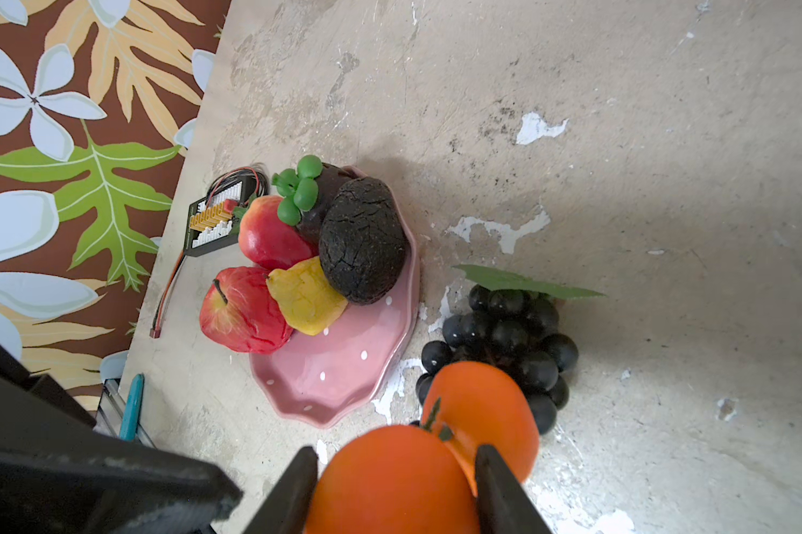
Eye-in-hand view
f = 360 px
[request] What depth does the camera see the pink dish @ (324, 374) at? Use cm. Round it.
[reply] 29 centimeters
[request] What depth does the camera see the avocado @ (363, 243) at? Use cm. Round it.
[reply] 23 centimeters
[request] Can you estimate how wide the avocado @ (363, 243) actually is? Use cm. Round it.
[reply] 6 centimeters
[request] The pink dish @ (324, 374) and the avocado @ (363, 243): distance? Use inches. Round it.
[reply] 5 inches
